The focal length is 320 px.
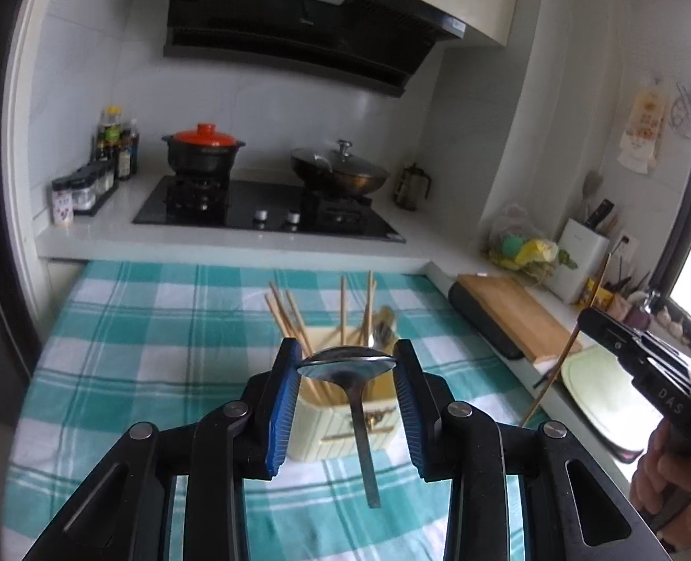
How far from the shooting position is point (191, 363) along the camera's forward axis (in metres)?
0.449

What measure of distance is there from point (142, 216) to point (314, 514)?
734mm

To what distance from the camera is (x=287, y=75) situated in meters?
0.982

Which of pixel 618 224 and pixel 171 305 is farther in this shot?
pixel 618 224

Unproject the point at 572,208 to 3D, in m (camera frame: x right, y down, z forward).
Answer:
(0.764, -0.232, 0.870)

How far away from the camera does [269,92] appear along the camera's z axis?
99.9 cm

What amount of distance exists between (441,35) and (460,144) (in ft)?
1.346

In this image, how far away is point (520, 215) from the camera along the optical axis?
3.111 feet

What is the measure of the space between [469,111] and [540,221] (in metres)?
0.469

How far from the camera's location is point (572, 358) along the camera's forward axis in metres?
0.565

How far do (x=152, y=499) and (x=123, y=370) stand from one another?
45.3cm

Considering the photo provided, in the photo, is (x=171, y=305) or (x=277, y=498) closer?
(x=277, y=498)

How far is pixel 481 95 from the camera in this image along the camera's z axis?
3.052 ft

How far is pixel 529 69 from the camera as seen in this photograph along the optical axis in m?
0.732

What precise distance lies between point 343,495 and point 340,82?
123.9 cm

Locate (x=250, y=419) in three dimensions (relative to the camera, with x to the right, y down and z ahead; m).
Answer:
(-0.025, 0.037, 0.077)

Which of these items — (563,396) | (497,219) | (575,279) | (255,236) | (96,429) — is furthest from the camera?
(497,219)

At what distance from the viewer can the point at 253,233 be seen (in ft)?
2.483

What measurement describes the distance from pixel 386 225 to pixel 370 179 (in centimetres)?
17.1

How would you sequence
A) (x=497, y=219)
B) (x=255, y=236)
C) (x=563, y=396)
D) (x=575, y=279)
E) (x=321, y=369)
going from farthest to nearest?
(x=497, y=219) > (x=575, y=279) > (x=255, y=236) > (x=563, y=396) > (x=321, y=369)

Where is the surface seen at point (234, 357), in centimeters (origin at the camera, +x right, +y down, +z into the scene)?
(-17.7, 12.4, 49.0)

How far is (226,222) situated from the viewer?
30.08 inches

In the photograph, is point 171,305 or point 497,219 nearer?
point 171,305
